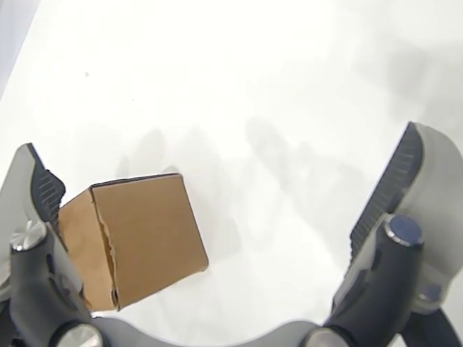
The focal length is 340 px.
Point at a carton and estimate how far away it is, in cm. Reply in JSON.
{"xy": [135, 240], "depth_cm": 23.8}
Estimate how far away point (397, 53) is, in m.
0.168
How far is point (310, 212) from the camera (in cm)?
20.6
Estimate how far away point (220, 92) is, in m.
0.254
